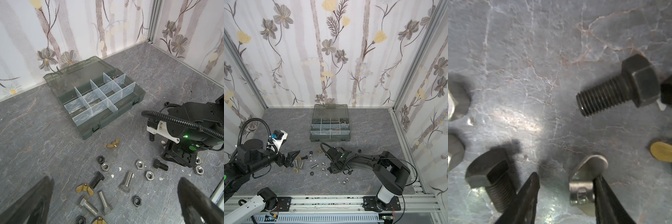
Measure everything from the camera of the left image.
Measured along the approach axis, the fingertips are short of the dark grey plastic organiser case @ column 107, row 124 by three hundred thirty-nine millimetres.
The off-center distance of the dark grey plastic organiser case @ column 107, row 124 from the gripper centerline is twenty-three millimetres to the left.
